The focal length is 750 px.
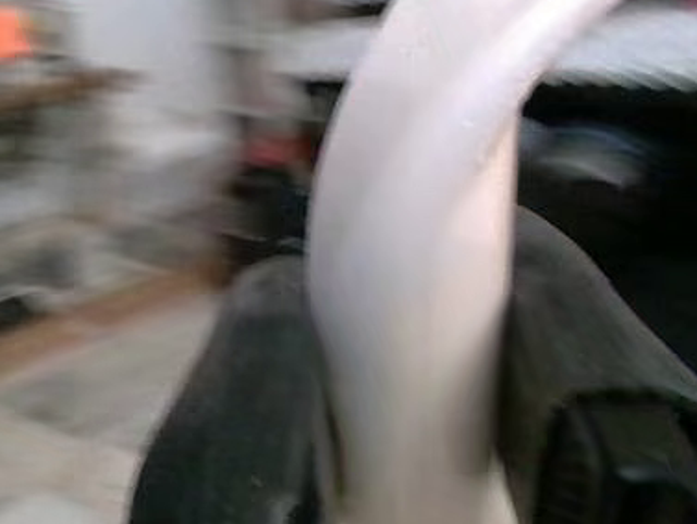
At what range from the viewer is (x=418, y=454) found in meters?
0.078

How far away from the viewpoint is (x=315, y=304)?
7.8 cm

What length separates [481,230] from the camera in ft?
0.224

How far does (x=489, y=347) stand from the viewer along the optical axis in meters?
0.074

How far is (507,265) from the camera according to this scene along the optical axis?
7.4cm

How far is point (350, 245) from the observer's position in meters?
0.071

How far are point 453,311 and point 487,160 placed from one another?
1.4 cm

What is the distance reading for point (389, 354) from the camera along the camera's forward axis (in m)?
0.072

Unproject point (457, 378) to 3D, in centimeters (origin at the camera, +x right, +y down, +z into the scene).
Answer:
(1.1, 1.1, 7.4)

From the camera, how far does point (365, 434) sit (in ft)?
0.253

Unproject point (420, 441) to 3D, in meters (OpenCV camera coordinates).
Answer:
(0.007, 0.018, 0.077)

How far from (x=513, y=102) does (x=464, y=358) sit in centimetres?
2.5

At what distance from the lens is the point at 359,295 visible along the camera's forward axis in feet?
0.234

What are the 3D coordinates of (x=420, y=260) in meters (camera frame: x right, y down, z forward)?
(0.006, 0.000, 0.068)
